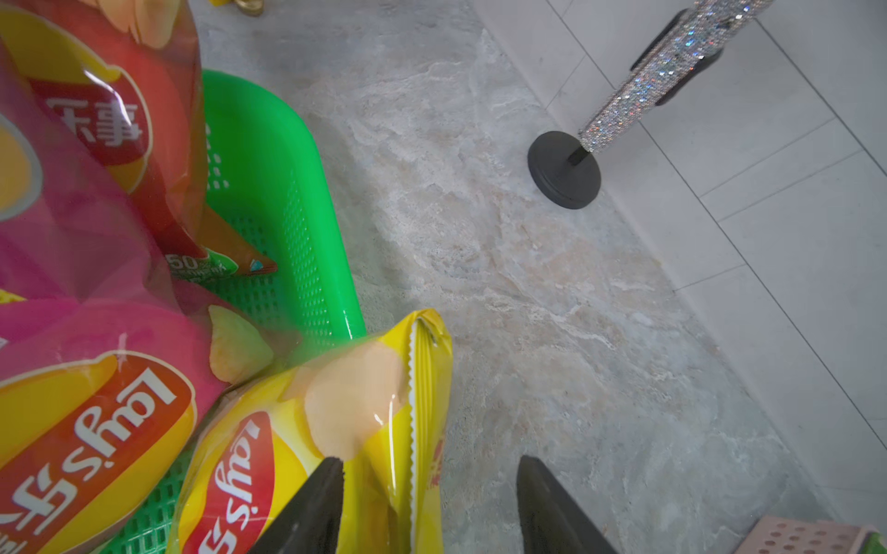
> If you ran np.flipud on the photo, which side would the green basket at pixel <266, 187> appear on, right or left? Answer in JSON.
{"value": "left"}
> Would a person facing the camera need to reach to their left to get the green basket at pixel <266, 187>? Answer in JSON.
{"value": "no"}
